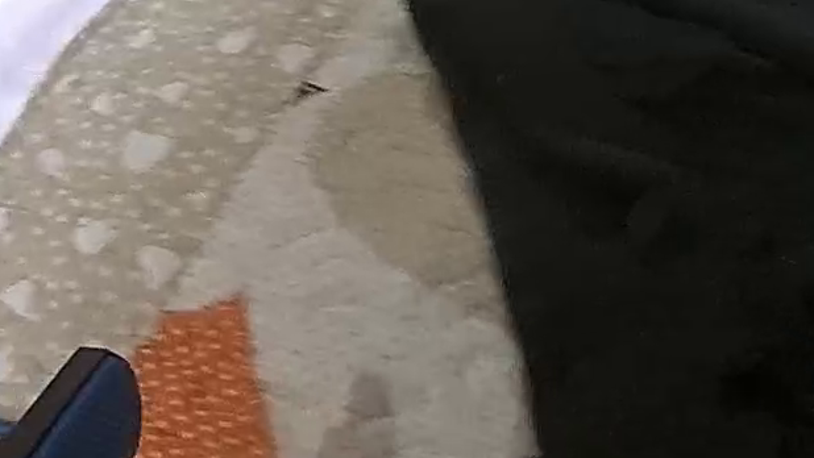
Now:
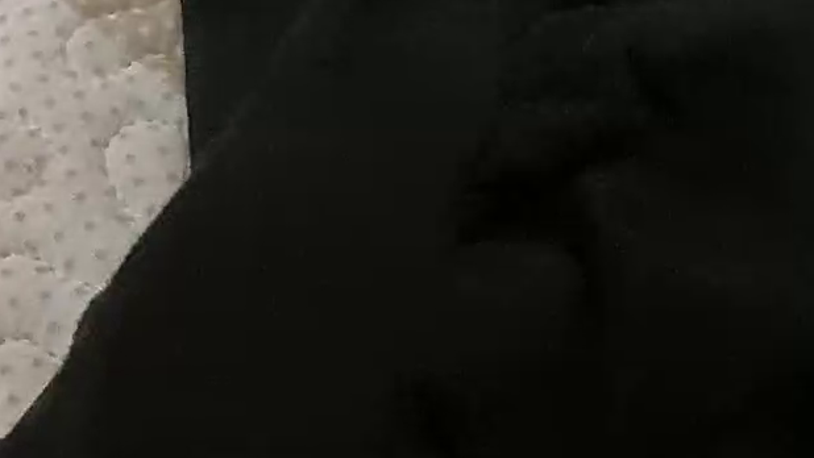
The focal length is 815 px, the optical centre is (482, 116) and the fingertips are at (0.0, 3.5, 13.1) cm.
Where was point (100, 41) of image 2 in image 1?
[446, 305]
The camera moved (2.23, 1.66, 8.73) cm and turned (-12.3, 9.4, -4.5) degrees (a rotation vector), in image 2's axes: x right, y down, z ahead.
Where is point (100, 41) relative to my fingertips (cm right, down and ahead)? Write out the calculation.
Same point in image 1: (446, 305)
Lens distortion: too large to triangulate
Depth: about 14.2 cm
Right of the camera: about -7.2 cm
Down from the camera: about -1.4 cm
From the fingertips = (right, down, depth) - fingertips = (-7.2, -1.4, 14.2) - (0.0, 3.5, 13.1) = (-7.2, -4.9, 1.1) cm
Would closing now pinch that exact spot? no
